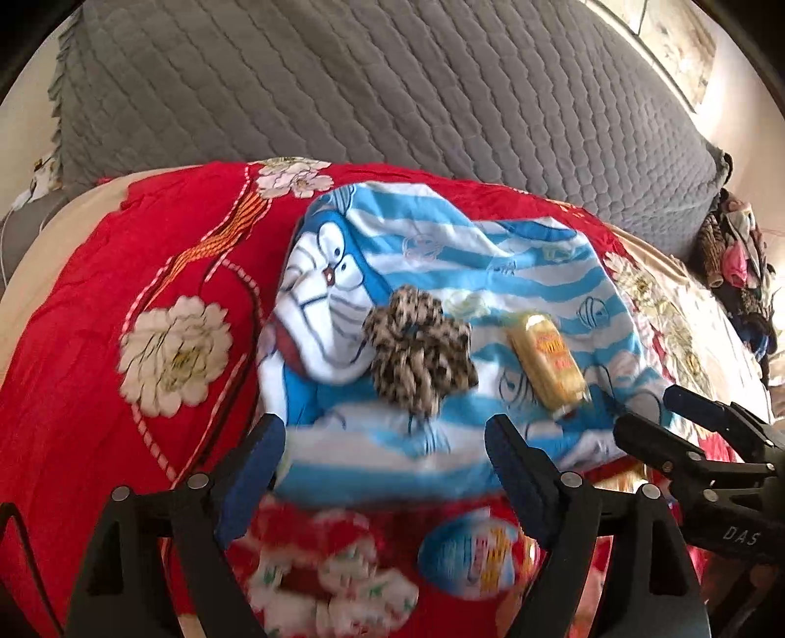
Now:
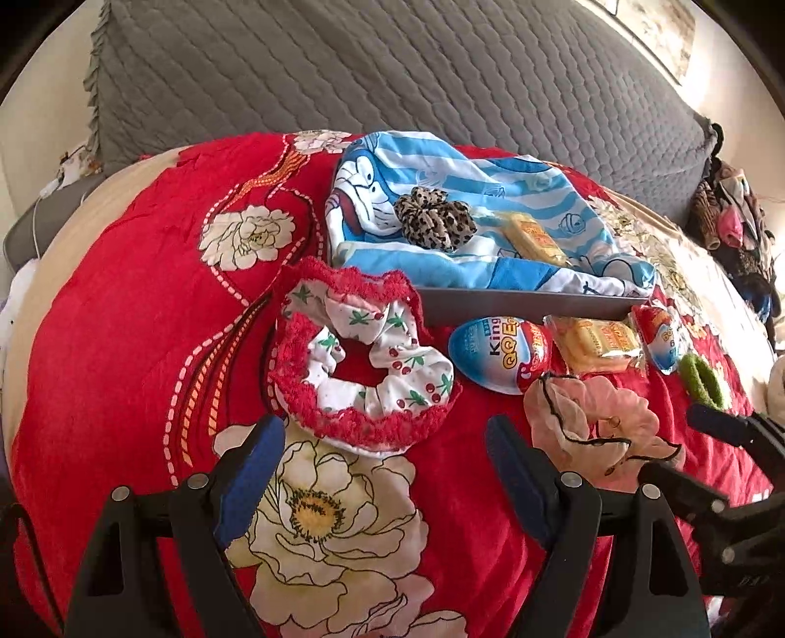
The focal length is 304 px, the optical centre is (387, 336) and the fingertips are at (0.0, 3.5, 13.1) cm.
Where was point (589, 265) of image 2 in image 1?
[609, 385]
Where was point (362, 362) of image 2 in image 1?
[311, 582]
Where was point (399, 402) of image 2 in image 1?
[353, 623]
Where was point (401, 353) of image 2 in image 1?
[354, 583]
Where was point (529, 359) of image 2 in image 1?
[512, 582]
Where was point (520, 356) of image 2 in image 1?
[502, 584]
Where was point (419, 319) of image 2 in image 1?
[380, 543]
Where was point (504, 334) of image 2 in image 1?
[487, 566]
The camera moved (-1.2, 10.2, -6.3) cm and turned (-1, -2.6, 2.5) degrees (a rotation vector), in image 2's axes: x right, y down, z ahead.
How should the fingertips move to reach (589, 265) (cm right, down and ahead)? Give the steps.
Same point in image 1: (609, 385)
Lens distortion: too large to triangulate
Estimated depth ≈ 25.7 cm
Right of the camera ≈ 20.8 cm
Down from the camera ≈ -7.3 cm
Offset = (right, down, depth) − fingertips = (20.8, -7.3, 25.7) − (0.0, 3.5, 13.1) = (20.8, -10.8, 12.6) cm
Between the fingers? no
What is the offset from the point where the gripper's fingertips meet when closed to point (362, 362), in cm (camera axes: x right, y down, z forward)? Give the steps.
Same point in image 1: (311, 582)
Lens distortion: too large to triangulate
Estimated depth ≈ 18.2 cm
Right of the camera = (x − centre x) × depth / focal length = (362 − 387) × 18.2 / 304 = -1.5 cm
Down from the camera = (y − centre y) × depth / focal length = (362 − 336) × 18.2 / 304 = 1.6 cm
Offset = (right, down, depth) − fingertips = (-1.5, 1.6, 18.2) − (0.0, 3.5, 13.1) = (-1.5, -1.9, 5.1) cm
Between the fingers? no
